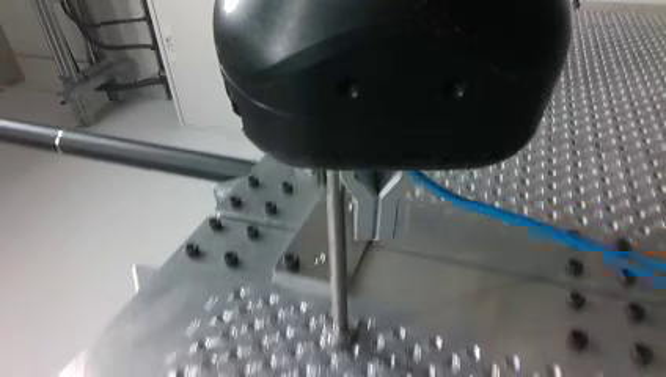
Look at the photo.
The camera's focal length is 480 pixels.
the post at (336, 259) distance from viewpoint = 229 mm
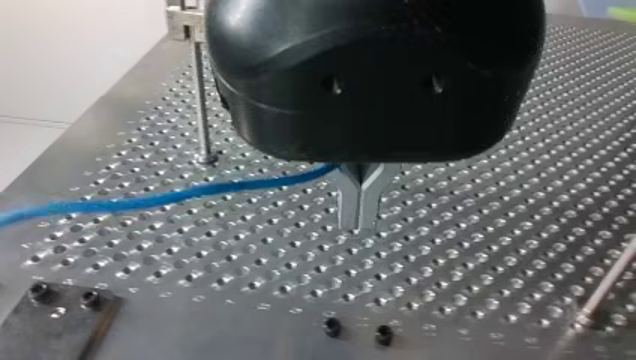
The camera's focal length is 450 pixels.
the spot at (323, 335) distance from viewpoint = 265 mm
